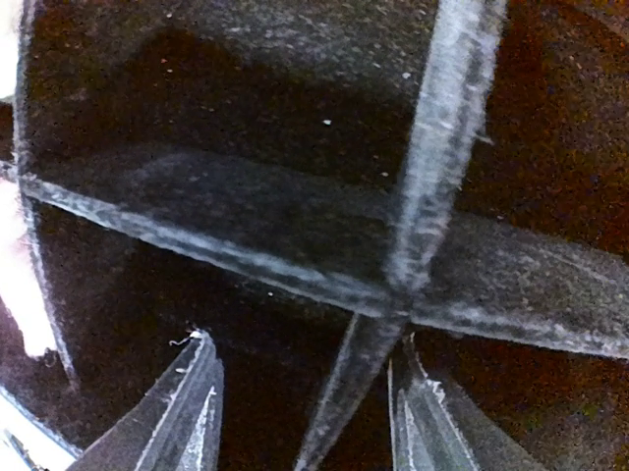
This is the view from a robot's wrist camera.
**Could you figure out which of the spot at <148, 262> and the spot at <508, 154> is farther away?**
The spot at <148, 262>

**Please tell me the depth of the spot at <370, 155> as seen from the camera. [inches]**
Approx. 3.6 inches

**closer one? the spot at <491, 262> / the spot at <441, 160>**
The spot at <441, 160>

**If you measured from the camera, would the spot at <514, 182> or the spot at <418, 445> be closer?**
The spot at <418, 445>

**distance from the spot at <491, 262> to the spot at <508, 154>? [inches]**
Approx. 1.6 inches

